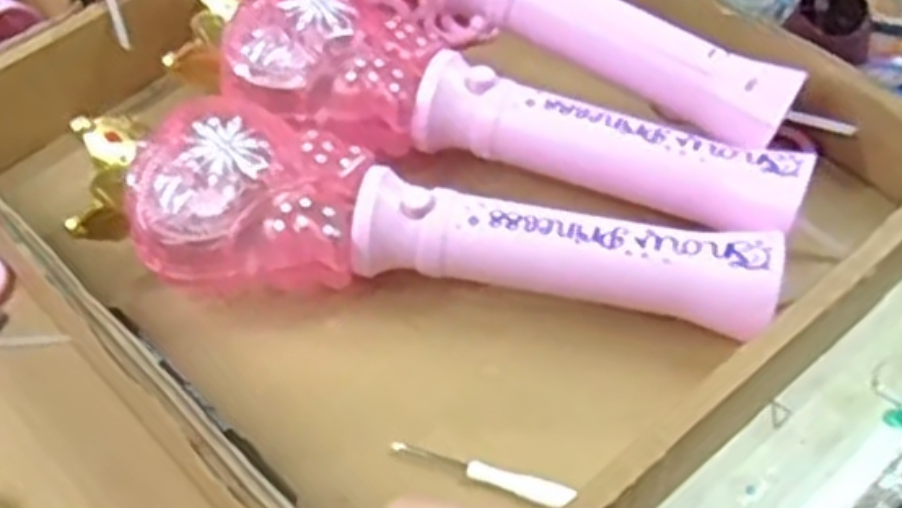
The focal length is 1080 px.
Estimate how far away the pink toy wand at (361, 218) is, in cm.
48.7
